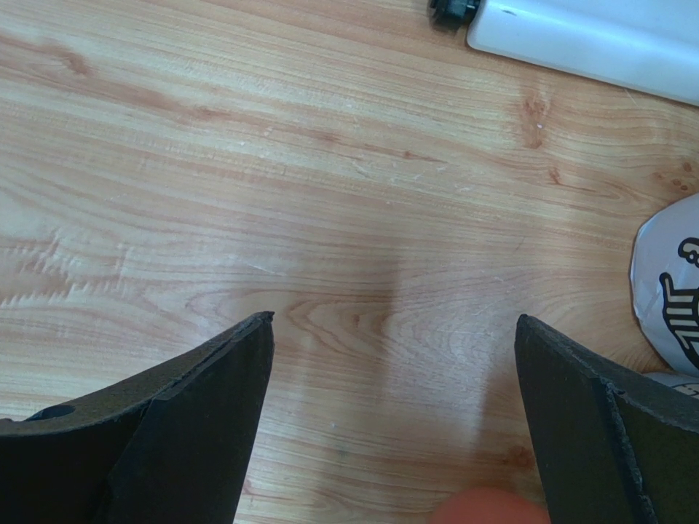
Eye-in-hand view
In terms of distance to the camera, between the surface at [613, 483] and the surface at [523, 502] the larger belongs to the surface at [523, 502].
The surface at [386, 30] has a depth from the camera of 22.5 centimetres.
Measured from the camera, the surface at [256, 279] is 21.7 centimetres away.
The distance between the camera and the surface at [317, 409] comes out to 21.8 centimetres.
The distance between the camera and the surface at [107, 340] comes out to 21.2 centimetres.
